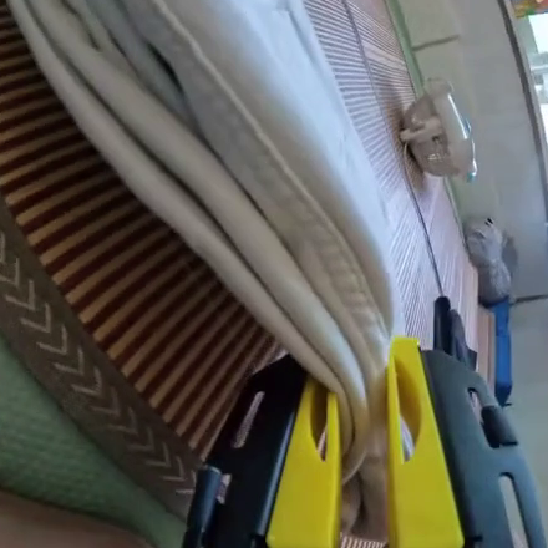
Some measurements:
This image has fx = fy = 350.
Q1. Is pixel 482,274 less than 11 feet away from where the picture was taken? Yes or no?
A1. yes

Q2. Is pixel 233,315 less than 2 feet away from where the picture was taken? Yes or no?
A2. yes

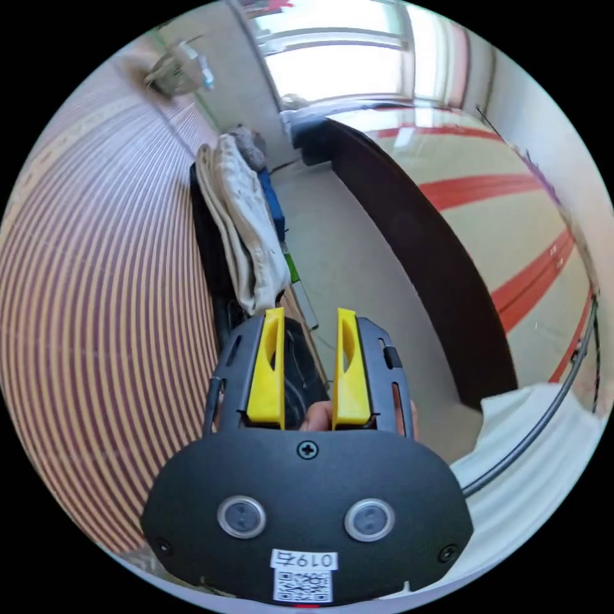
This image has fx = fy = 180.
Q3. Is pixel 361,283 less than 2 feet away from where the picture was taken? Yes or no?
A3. no

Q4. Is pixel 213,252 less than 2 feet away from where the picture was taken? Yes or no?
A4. yes

